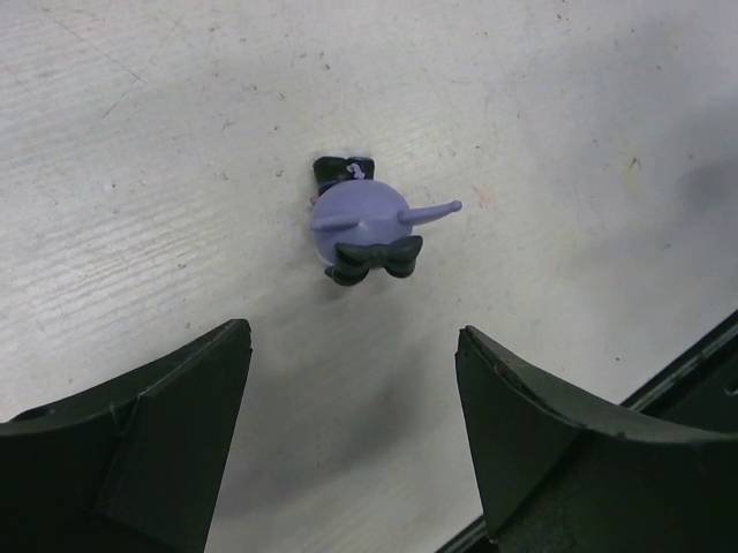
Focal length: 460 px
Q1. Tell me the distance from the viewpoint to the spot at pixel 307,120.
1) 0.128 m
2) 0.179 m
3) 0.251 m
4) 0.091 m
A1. 2)

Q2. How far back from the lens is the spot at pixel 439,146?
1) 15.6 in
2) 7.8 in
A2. 2)

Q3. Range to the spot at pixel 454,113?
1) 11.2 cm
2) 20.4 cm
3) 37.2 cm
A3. 2)

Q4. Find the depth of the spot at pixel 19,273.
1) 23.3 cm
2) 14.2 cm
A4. 2)

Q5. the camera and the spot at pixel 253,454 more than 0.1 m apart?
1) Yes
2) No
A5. 1)

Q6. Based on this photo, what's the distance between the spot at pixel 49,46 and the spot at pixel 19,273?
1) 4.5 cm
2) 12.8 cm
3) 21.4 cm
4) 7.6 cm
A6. 4)

